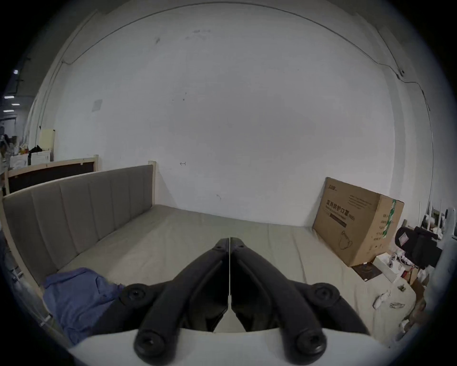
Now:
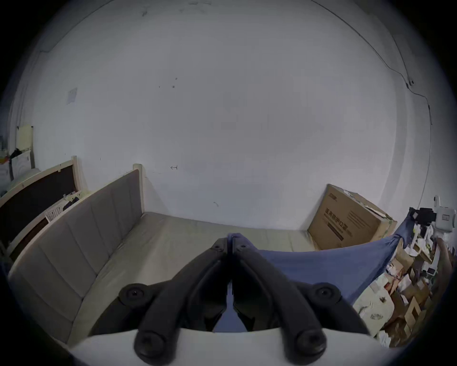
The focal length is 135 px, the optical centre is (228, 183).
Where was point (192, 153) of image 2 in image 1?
[198, 150]
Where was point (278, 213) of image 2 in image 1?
[278, 207]
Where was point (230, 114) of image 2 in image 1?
[228, 118]
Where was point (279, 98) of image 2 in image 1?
[268, 102]
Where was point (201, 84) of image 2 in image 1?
[205, 96]
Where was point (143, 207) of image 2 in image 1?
[153, 200]
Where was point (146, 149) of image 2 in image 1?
[160, 148]
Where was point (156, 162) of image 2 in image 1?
[168, 159]
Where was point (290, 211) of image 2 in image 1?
[290, 205]
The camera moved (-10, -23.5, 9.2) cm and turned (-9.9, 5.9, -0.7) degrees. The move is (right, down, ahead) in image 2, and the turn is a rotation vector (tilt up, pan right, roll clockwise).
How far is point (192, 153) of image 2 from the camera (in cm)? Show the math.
In image 1: (198, 150)
Lens distortion: small
Without the rotation = (198, 150) rotated by (9.9, -5.9, 0.7) degrees = (181, 122)
Disparity in y = 122 - 153 = -31 px
Pixels from centre = 122 - 183 = -61 px
Depth = (focal length × move down - pixels from centre × move ahead) / disparity = (135 × (-23.5) - (-61) × 9.2) / (-31) = (-3172.5 - (-561.2)) / (-31) = -2611.3 / (-31) = 84.2 cm
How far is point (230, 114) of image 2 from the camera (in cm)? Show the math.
In image 1: (228, 118)
Lens distortion: too large to triangulate
Depth by eye ≈ 77.5 cm
